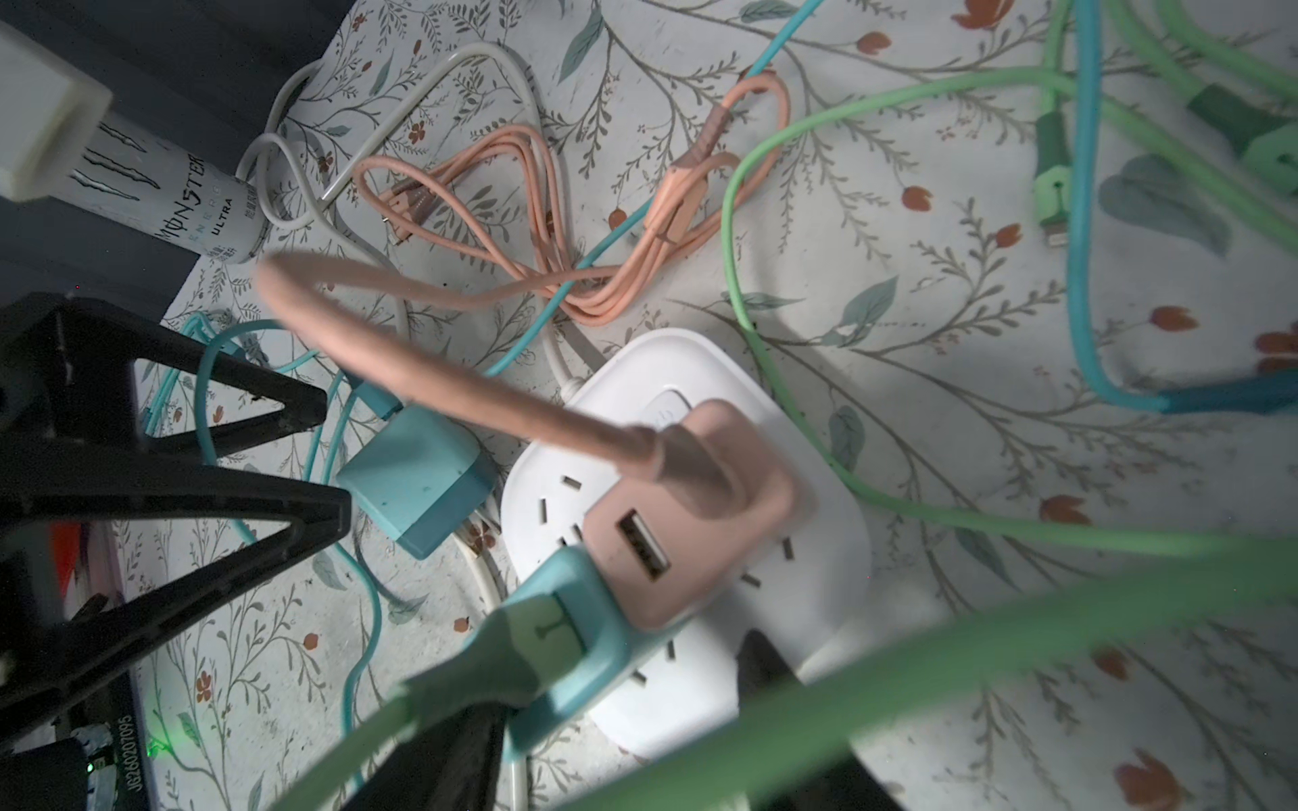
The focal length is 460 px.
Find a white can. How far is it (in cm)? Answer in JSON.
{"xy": [177, 204], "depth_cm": 28.6}
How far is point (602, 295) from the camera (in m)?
0.178
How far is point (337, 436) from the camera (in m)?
0.249
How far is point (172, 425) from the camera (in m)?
0.335
